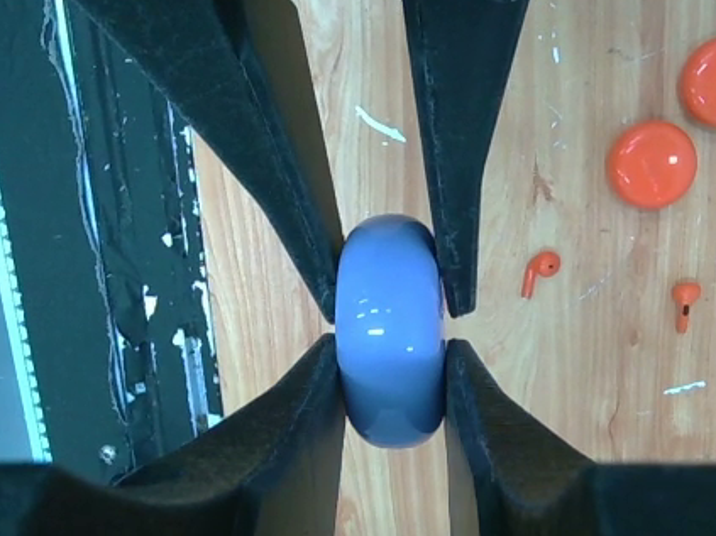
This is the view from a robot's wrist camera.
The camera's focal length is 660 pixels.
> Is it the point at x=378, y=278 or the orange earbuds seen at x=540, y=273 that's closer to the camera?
the point at x=378, y=278
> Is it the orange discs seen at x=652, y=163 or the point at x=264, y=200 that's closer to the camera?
the point at x=264, y=200
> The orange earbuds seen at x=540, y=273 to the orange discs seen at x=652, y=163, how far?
8.8 centimeters
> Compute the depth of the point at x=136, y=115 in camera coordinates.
39.4 centimeters
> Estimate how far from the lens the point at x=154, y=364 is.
43.0 centimeters
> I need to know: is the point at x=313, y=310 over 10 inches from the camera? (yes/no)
yes
